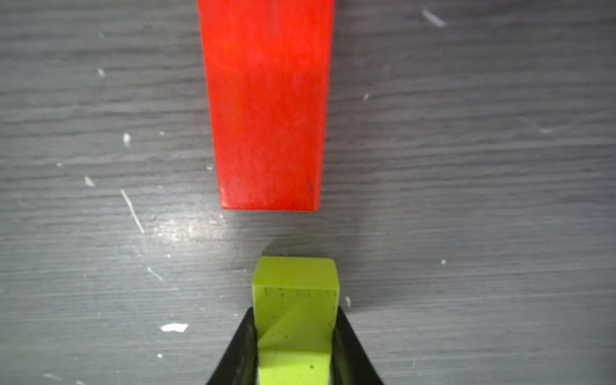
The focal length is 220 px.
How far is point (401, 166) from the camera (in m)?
0.07
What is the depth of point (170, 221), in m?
0.08
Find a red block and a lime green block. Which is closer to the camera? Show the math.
Red block: at (266, 39), depth ~ 4.9 cm
Lime green block: at (296, 285), depth ~ 7.1 cm
Comparison: 4.9 < 7.1
Answer: red block
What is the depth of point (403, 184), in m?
0.07
